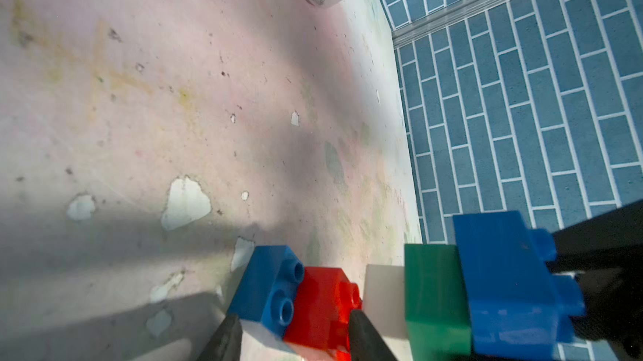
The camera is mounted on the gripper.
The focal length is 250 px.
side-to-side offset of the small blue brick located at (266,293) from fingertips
Left 0.4 inches
